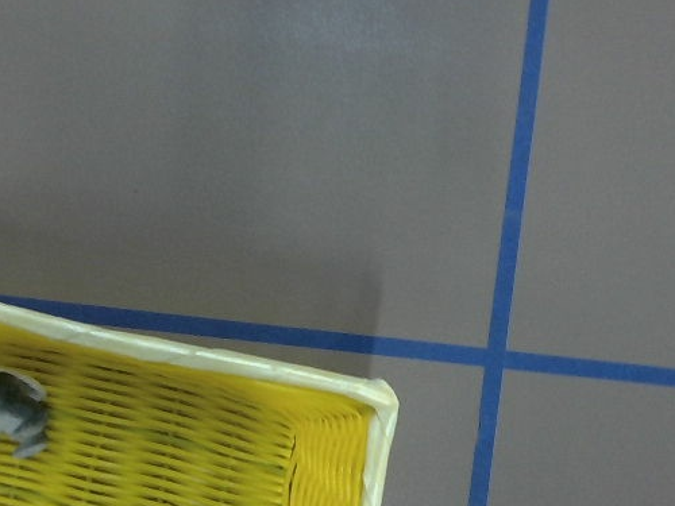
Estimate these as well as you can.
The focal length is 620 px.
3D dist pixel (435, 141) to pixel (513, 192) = 50 mm
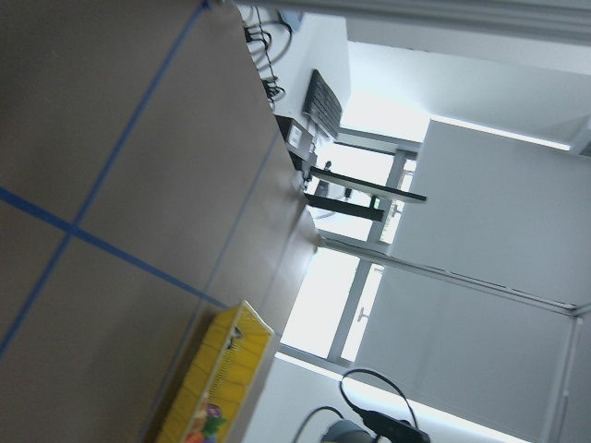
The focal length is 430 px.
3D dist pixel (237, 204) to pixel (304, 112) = 786 mm
